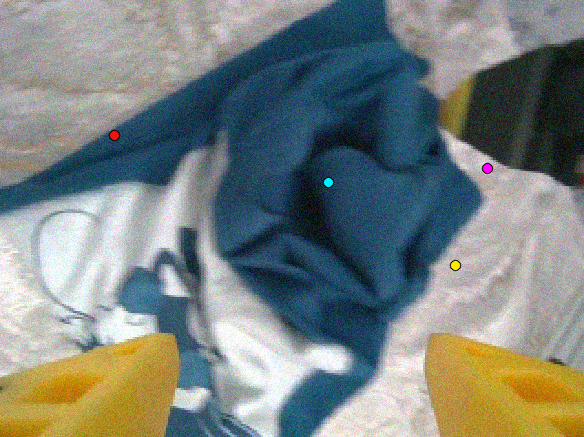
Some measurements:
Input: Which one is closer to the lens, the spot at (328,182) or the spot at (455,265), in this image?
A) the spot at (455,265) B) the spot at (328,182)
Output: B) the spot at (328,182)
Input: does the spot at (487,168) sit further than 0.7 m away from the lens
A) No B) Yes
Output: A) No
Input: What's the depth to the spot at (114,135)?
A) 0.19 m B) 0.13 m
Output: A) 0.19 m
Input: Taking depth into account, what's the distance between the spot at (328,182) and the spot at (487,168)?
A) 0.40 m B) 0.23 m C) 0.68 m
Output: B) 0.23 m
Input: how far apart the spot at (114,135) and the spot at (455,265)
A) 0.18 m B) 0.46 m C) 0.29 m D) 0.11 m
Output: C) 0.29 m
